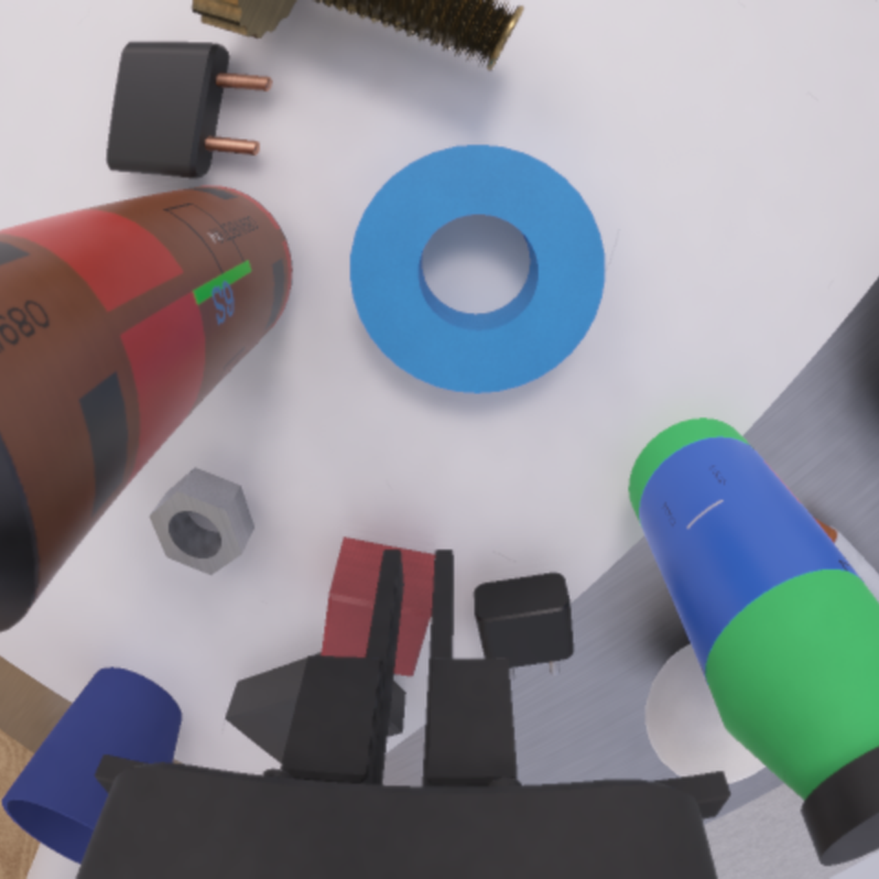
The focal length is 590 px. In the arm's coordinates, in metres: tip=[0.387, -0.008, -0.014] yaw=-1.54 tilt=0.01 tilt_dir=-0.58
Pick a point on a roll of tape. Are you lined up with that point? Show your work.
Roll of tape: at (506, 330)
Going straight down, the gripper lands at: (428, 454)
Offset right in the image ≈ 0.023 m
Offset up in the image ≈ 0.048 m
Image right, in the arm's axes = (cos(yaw), sin(yaw)) = (cos(-1.54), sin(-1.54)) = (0.031, -1.000)
Image up, in the arm's axes = (-sin(yaw), cos(yaw)) = (1.000, 0.031)
Move = offset right × image right + offset up × image up = 0.023 × (0.031, -1.000) + 0.048 × (1.000, 0.031) = (0.049, -0.022) m
New position = tip + move = (0.387, -0.008) + (0.049, -0.022) = (0.436, -0.030) m
Distance to move = √(0.049² + (-0.022)²) = 0.054 m
Lined up (within 0.02 m)? 0.054 ≥ 0.02, so no
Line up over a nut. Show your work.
Nut: at (198, 539)
Going straight down, the gripper lands at: (428, 454)
Offset right in the image ≈ -0.089 m
Offset up in the image ≈ -0.031 m
Image right, in the arm's axes = (cos(yaw), sin(yaw)) = (cos(-1.54), sin(-1.54)) = (0.031, -1.000)
Image up, in the arm's axes = (-sin(yaw), cos(yaw)) = (1.000, 0.031)
Move = offset right × image right + offset up × image up = -0.089 × (0.031, -1.000) + (-0.031) × (1.000, 0.031) = (-0.034, 0.088) m
New position = tip + move = (0.387, -0.008) + (-0.034, 0.088) = (0.353, 0.080) m
Distance to move = √((-0.034)² + 0.088²) = 0.094 m
Already lined up (within 0.02 m)? 0.094 ≥ 0.02, so no
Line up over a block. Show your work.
Block: at (359, 597)
Going straight down, the gripper lands at: (428, 454)
Offset right in the image ≈ -0.023 m
Offset up in the image ≈ -0.035 m
Image right, in the arm's axes = (cos(yaw), sin(yaw)) = (cos(-1.54), sin(-1.54)) = (0.031, -1.000)
Image up, in the arm's axes = (-sin(yaw), cos(yaw)) = (1.000, 0.031)
Move = offset right × image right + offset up × image up = -0.023 × (0.031, -1.000) + (-0.035) × (1.000, 0.031) = (-0.036, 0.022) m
New position = tip + move = (0.387, -0.008) + (-0.036, 0.022) = (0.351, 0.014) m
Distance to move = √((-0.036)² + 0.022²) = 0.042 m
Already lined up (within 0.02 m)? 0.042 ≥ 0.02, so no
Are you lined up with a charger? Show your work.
Charger: at (526, 619)
Going straight down, the gripper lands at: (428, 454)
Offset right in the image ≈ 0.033 m
Offset up in the image ≈ -0.057 m
Image right, in the arm's axes = (cos(yaw), sin(yaw)) = (cos(-1.54), sin(-1.54)) = (0.031, -1.000)
Image up, in the arm's axes = (-sin(yaw), cos(yaw)) = (1.000, 0.031)
Move = offset right × image right + offset up × image up = 0.033 × (0.031, -1.000) + (-0.057) × (1.000, 0.031) = (-0.056, -0.035) m
New position = tip + move = (0.387, -0.008) + (-0.056, -0.035) = (0.331, -0.043) m
Distance to move = √((-0.056)² + (-0.035)²) = 0.066 m
Lined up (within 0.02 m)? 0.066 ≥ 0.02, so no
